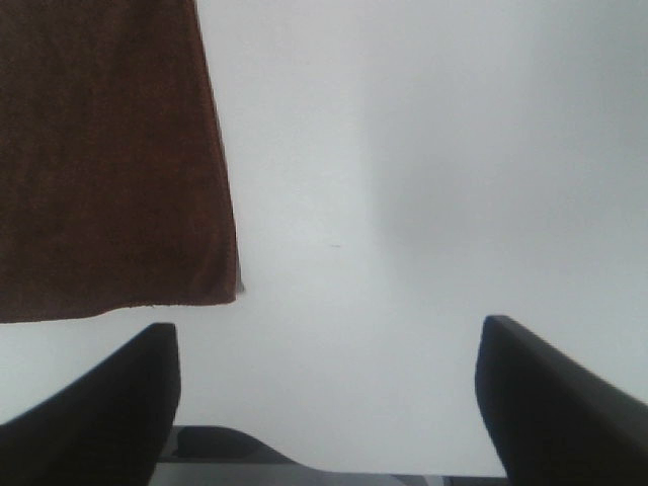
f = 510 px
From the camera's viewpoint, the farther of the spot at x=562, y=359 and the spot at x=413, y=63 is the spot at x=413, y=63.
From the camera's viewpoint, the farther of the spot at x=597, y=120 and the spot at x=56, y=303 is the spot at x=56, y=303.
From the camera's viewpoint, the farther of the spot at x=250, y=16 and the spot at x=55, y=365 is the spot at x=55, y=365.
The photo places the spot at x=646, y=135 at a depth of 21.0 cm.
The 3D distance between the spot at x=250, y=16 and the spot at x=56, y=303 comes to 18.4 cm.
